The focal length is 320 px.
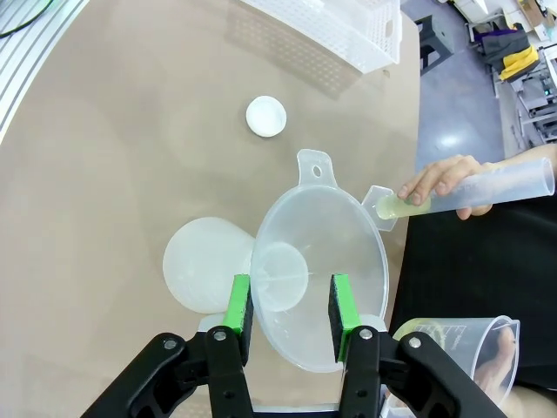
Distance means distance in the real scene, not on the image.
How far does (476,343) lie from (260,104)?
1.182 ft

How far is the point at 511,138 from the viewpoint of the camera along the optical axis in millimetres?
3106

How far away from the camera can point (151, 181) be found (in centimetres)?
32.5

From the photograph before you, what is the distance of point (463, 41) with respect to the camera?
2.770 metres

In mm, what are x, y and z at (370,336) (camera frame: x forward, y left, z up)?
(105, -33, -44)

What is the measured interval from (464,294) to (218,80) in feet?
1.479

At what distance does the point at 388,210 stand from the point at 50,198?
40.7cm

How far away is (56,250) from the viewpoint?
26.6 cm

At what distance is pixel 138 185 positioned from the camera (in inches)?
12.48

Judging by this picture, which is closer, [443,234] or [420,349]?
[420,349]

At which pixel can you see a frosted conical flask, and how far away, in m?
(204,266), 0.343 m

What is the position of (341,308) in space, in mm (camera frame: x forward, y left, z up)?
(125, -26, -39)

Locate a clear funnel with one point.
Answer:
(322, 236)

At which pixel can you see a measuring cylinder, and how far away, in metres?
[487,186], 0.295 metres

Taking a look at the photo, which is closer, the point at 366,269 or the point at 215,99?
the point at 366,269

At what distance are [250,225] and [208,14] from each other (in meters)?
0.304

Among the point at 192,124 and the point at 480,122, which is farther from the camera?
the point at 480,122

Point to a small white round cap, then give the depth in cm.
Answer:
[265, 116], 39.3 cm

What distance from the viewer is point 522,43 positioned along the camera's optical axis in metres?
2.217

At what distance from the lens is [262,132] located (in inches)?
15.24

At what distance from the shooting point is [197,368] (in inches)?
3.85
